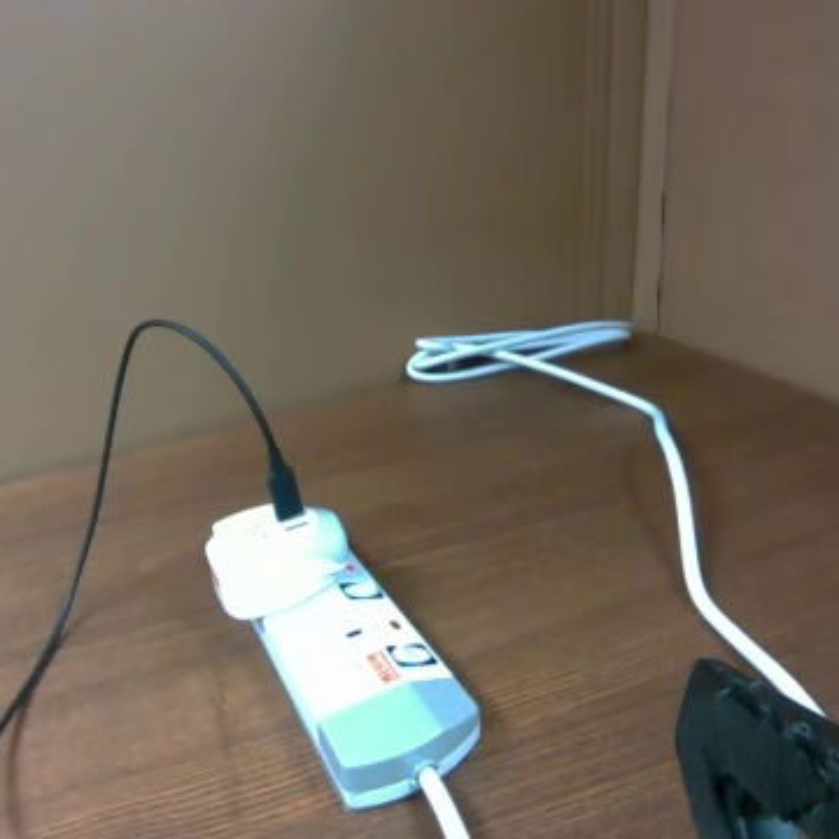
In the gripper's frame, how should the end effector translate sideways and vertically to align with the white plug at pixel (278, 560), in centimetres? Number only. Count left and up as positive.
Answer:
1.9, -14.4
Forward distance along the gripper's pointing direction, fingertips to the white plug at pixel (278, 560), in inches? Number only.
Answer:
9.2
